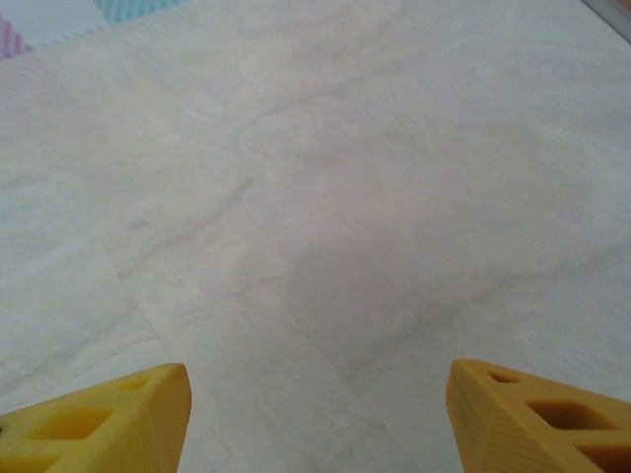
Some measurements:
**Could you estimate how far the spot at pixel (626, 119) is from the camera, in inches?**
8.0in.

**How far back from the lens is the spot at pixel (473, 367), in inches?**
3.3in.

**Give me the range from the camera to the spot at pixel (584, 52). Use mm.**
235mm.

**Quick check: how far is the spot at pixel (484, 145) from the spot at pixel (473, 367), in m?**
0.164m.

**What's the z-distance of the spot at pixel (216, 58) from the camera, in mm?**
308mm.

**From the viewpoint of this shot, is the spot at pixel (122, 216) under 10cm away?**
No.

